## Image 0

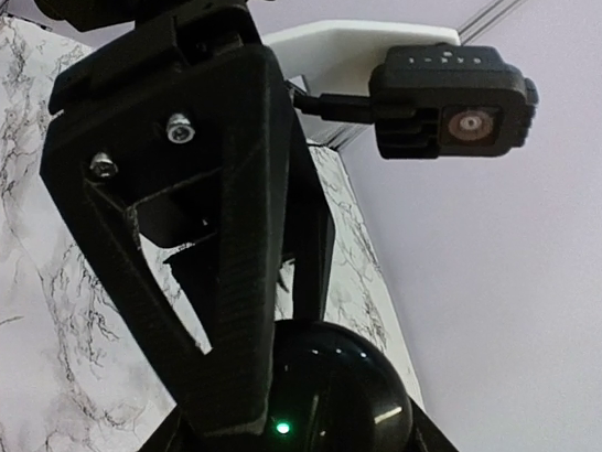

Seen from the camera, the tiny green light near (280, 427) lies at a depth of 66mm.
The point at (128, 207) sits 91mm from the camera.
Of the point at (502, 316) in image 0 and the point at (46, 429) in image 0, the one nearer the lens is the point at (46, 429) in image 0.
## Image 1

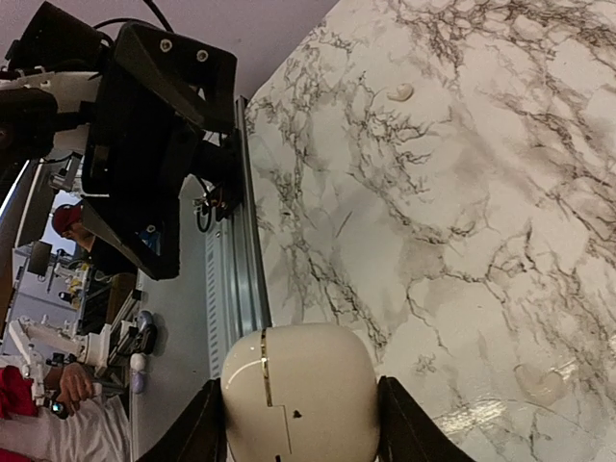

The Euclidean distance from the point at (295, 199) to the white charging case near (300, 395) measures 312mm.
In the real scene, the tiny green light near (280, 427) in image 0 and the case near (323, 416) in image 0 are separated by 8mm, point to point.
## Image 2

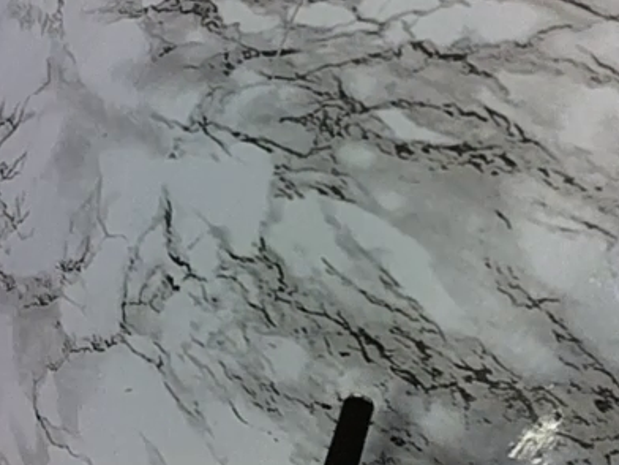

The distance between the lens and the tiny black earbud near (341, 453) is 94mm.
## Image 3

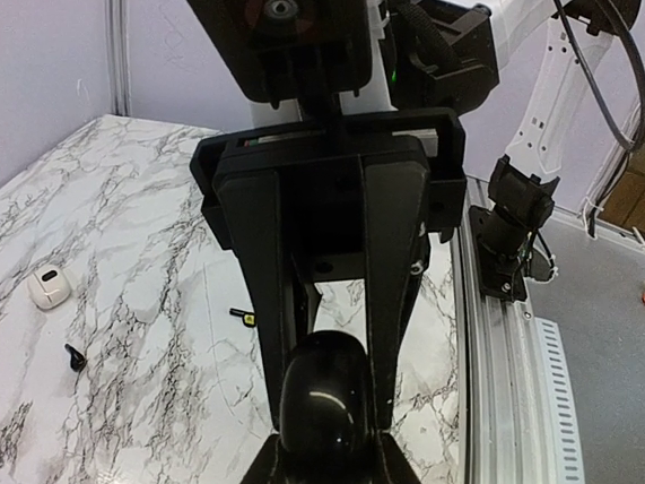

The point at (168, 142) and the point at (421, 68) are 551mm apart.
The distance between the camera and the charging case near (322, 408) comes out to 76mm.
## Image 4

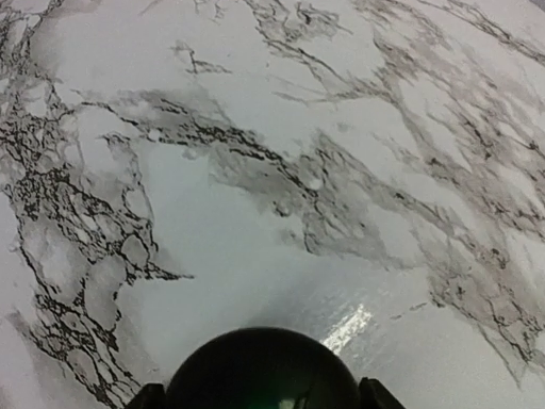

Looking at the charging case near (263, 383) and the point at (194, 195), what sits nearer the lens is the charging case near (263, 383).
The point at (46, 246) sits 121mm from the camera.
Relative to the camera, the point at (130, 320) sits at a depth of 109mm.
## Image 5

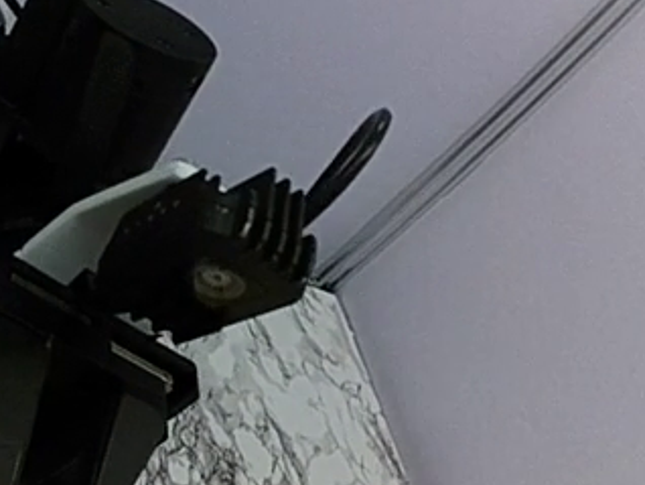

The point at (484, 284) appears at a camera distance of 833mm.
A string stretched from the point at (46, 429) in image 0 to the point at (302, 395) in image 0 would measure 273mm.
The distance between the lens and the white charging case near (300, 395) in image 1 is 79mm.
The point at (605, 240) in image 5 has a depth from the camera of 743mm.
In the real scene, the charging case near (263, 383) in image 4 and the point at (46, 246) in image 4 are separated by 98mm, point to point.
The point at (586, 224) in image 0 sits 459mm from the camera.
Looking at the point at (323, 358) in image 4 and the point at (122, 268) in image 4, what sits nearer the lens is the point at (323, 358) in image 4.
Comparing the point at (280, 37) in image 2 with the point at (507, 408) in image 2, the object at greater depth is the point at (280, 37) in image 2.
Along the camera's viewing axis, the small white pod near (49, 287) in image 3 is 327mm out.
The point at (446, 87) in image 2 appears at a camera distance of 125mm.
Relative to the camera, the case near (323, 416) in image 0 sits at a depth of 67mm.
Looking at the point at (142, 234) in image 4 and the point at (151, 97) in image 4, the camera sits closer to the point at (142, 234) in image 4.
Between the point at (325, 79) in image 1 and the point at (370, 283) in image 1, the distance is 300mm.
